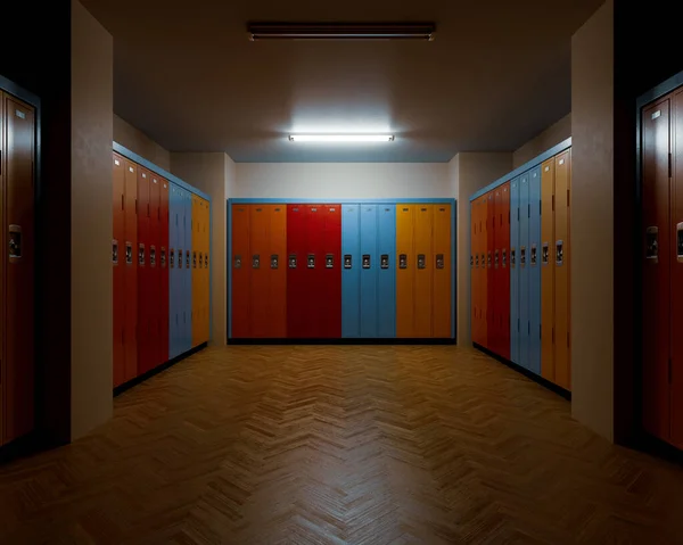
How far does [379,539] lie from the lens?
1668 millimetres

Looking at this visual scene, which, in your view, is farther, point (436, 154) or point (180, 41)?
point (436, 154)

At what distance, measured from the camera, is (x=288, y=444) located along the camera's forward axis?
266 cm

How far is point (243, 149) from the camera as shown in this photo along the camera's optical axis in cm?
652

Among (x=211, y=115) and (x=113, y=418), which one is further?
(x=211, y=115)

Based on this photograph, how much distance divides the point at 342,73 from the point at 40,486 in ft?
12.6

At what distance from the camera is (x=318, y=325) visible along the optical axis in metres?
6.86

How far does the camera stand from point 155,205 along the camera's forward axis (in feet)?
15.2

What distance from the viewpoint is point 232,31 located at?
3.25 metres

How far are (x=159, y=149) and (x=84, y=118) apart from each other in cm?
384

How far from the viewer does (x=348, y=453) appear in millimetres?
2520

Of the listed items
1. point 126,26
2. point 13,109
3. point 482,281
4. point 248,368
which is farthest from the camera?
point 482,281

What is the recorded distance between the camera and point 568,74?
13.1 ft

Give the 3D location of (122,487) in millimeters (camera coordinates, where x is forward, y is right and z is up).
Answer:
(2121, -1126, -1105)

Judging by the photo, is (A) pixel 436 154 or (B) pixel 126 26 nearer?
(B) pixel 126 26

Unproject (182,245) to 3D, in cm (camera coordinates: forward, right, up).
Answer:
(554, -213, 37)

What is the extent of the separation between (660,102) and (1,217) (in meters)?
3.93

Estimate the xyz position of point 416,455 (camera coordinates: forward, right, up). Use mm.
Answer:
(2484, 449, -1103)

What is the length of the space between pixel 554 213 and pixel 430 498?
9.83ft

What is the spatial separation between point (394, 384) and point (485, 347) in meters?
2.35

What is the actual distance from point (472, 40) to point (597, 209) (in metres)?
1.71

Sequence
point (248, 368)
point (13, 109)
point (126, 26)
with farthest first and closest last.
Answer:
point (248, 368)
point (126, 26)
point (13, 109)

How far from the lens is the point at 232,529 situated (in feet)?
5.70
